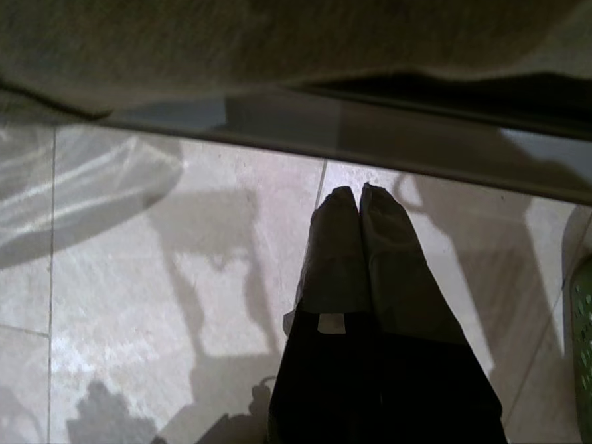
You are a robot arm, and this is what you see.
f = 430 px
how far away is the spot at (240, 412) from the camera in this shot
Give it in cm.
Answer:
63.8
Can you estimate how far the spot at (520, 308) is from the spot at (117, 223), in cm?
Answer:
54.0
Tell me how far into the scene the spot at (534, 311) sits, measured from the camera. Give it in cm.
Answer:
54.5
Looking at this photo, what's the depth of the spot at (117, 223), in cm?
Answer:
57.0
What is the range offset of the spot at (46, 364) behind the spot at (520, 308), in cm?
Answer:
10.2
which is nearer, the spot at (519, 252) or the spot at (2, 270)
Answer:
spot at (519, 252)
